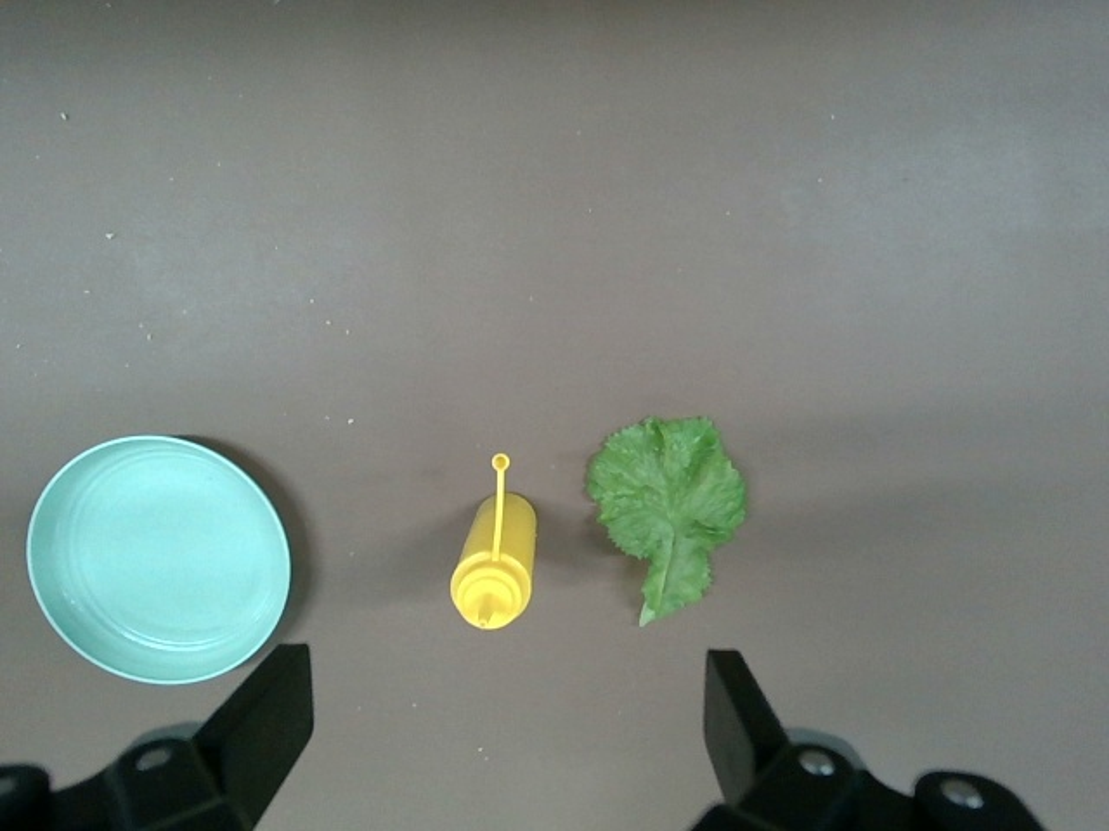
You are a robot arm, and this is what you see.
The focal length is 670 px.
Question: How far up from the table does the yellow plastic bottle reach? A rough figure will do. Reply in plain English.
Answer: It stands 16cm high.

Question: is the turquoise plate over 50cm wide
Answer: No.

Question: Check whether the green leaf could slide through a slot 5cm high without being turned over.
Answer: Yes.

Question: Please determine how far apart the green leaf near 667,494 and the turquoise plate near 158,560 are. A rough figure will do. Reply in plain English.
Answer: My estimate is 41cm.

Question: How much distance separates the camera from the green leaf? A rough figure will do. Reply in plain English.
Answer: Roughly 52cm.

